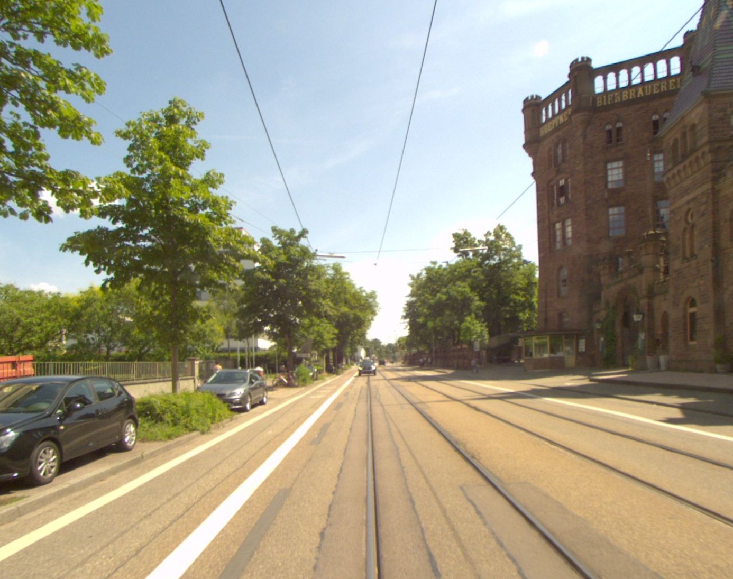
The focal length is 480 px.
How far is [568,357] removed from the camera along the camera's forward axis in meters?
37.1

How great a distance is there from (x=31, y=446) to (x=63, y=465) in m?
0.73

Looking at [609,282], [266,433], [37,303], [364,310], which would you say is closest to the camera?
[266,433]

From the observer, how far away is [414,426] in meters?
10.9

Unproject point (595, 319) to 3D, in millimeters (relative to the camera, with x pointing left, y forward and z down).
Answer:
(-17072, 36200, 2390)

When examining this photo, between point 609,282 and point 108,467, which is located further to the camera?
point 609,282

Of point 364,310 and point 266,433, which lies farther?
point 364,310

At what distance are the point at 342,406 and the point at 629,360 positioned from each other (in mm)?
23627

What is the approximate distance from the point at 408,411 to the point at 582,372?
826 inches

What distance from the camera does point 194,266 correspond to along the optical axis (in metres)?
12.0

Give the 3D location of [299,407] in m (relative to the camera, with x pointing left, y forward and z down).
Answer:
(2.50, 17.28, 4.38)

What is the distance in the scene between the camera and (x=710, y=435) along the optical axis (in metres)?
8.67

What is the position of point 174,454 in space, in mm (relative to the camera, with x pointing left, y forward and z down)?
(3913, 9357, 3356)

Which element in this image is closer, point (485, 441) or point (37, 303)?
point (485, 441)

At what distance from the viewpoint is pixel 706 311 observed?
2096 cm

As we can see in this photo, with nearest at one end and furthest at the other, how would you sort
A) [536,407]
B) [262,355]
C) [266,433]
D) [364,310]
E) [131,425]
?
[131,425] < [266,433] < [536,407] < [364,310] < [262,355]

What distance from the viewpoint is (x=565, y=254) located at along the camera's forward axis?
3976 centimetres

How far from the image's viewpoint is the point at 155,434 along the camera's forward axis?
33.9 feet

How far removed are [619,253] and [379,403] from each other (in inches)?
1092

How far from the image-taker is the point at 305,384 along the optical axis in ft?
101

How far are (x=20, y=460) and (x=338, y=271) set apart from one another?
2092 inches

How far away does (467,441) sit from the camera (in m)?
8.83

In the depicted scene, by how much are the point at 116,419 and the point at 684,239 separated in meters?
24.9
